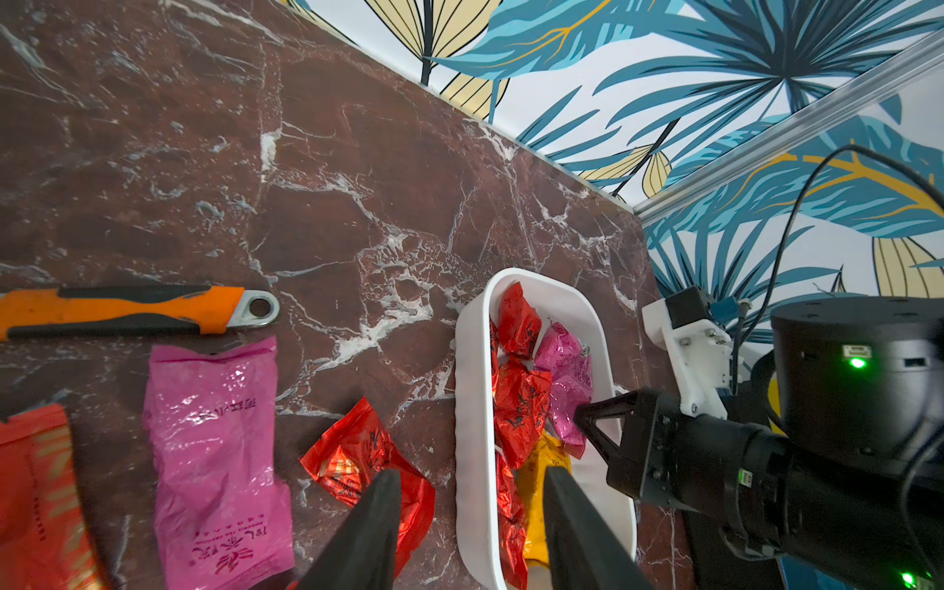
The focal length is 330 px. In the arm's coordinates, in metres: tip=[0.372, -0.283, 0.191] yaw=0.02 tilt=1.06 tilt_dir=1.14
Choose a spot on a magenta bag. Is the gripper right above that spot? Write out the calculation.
Magenta bag: at (224, 502)
Where the gripper would land: (312, 468)
Error right in the picture ~ -0.047 m
Error up in the picture ~ -0.012 m
Picture right, in the arm's axes = (cos(yaw), sin(yaw)) = (cos(0.02), sin(0.02)) = (1.000, 0.020)
Picture up, in the arm's axes = (-sin(yaw), cos(yaw)) = (-0.020, 1.000)
Move = error right * picture right + error up * picture up = -0.047 * (1.000, 0.020) + (-0.012) * (-0.020, 1.000) = (-0.047, -0.013) m
New position = tip + move = (0.372, -0.283) + (-0.047, -0.013) = (0.325, -0.296) m
Distance to move = sqrt((-0.047)**2 + (-0.013)**2) = 0.049 m
Lined up (within 0.02 m)? 0.049 >= 0.02, so no
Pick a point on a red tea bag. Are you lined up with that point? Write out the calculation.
Red tea bag: at (519, 320)
Where the gripper would land: (312, 468)
Error right in the picture ~ 0.143 m
Error up in the picture ~ 0.111 m
Picture right, in the arm's axes = (cos(yaw), sin(yaw)) = (cos(0.02), sin(0.02)) = (1.000, 0.020)
Picture up, in the arm's axes = (-sin(yaw), cos(yaw)) = (-0.020, 1.000)
Move = error right * picture right + error up * picture up = 0.143 * (1.000, 0.020) + 0.111 * (-0.020, 1.000) = (0.141, 0.114) m
New position = tip + move = (0.372, -0.283) + (0.141, 0.114) = (0.513, -0.169) m
Distance to move = sqrt(0.141**2 + 0.114**2) = 0.181 m
Lined up (within 0.02 m)? 0.181 >= 0.02, so no
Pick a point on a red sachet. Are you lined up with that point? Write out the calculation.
Red sachet: at (522, 394)
Where the gripper would land: (312, 468)
Error right in the picture ~ 0.153 m
Error up in the picture ~ 0.053 m
Picture right, in the arm's axes = (cos(yaw), sin(yaw)) = (cos(0.02), sin(0.02)) = (1.000, 0.020)
Picture up, in the arm's axes = (-sin(yaw), cos(yaw)) = (-0.020, 1.000)
Move = error right * picture right + error up * picture up = 0.153 * (1.000, 0.020) + 0.053 * (-0.020, 1.000) = (0.152, 0.056) m
New position = tip + move = (0.372, -0.283) + (0.152, 0.056) = (0.524, -0.227) m
Distance to move = sqrt(0.152**2 + 0.056**2) = 0.162 m
Lined up (within 0.02 m)? 0.162 >= 0.02, so no
